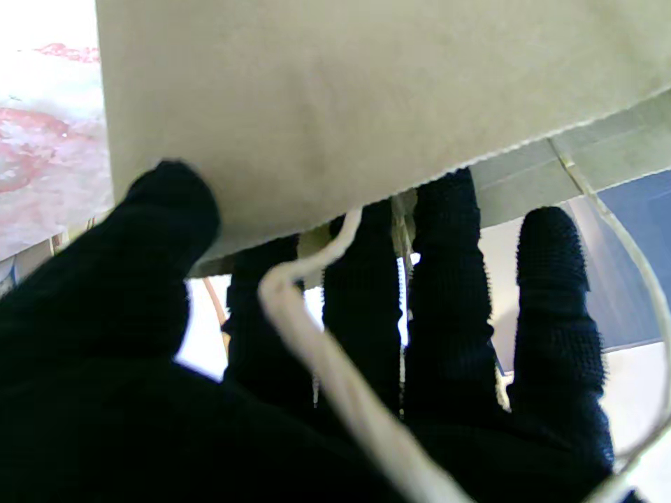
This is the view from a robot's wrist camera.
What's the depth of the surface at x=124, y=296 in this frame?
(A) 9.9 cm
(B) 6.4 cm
B
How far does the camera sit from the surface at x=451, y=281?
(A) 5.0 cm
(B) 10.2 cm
B
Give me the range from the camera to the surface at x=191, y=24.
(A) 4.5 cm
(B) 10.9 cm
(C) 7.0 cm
B
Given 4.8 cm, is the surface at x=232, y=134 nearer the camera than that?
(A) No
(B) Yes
A
